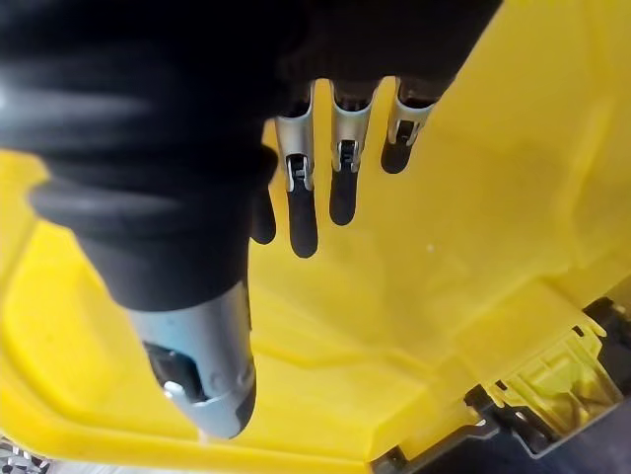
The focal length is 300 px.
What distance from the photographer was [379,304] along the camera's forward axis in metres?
0.223

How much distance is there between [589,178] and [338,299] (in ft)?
0.671

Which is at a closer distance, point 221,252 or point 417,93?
point 221,252

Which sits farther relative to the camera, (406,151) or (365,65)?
(406,151)

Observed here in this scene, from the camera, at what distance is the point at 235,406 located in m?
0.078

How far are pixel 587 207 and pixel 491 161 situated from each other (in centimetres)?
9.8

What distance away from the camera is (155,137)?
43 mm

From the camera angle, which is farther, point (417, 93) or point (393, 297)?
point (393, 297)

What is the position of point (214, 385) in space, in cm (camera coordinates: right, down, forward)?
(-2.2, 3.3, 7.2)

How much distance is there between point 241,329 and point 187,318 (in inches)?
0.52

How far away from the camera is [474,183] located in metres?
0.198

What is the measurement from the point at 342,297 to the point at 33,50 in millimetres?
194

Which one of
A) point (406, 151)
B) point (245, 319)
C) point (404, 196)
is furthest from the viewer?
point (404, 196)

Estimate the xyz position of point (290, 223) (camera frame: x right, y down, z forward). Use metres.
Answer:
(-0.009, -0.012, 0.156)

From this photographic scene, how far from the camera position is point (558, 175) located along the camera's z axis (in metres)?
0.214

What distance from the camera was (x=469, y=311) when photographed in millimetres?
241

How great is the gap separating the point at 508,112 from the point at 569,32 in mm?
52

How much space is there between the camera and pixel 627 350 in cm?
19.2

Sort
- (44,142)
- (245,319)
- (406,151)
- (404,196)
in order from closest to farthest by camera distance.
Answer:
1. (44,142)
2. (245,319)
3. (406,151)
4. (404,196)

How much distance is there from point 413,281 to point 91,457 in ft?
0.680

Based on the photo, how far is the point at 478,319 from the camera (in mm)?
242

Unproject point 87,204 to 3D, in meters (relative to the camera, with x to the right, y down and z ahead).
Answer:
(-0.035, -0.007, 0.047)

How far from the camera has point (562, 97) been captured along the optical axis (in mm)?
187
